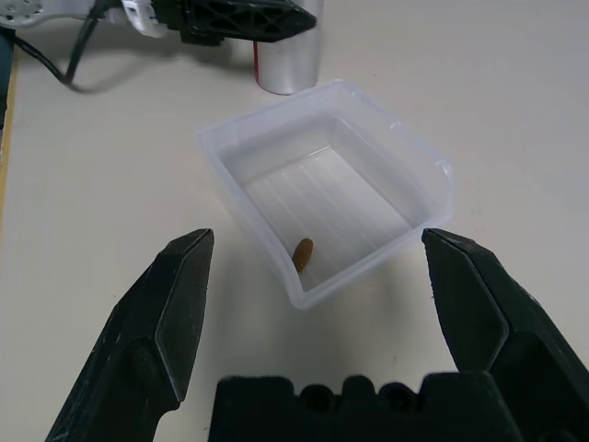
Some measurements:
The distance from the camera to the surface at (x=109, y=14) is 11 inches.
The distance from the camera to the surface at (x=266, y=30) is 10 inches.
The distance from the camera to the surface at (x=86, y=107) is 11 inches.
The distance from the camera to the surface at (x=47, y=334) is 6 inches.
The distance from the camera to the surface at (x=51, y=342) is 6 inches.
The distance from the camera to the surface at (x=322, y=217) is 9 inches.
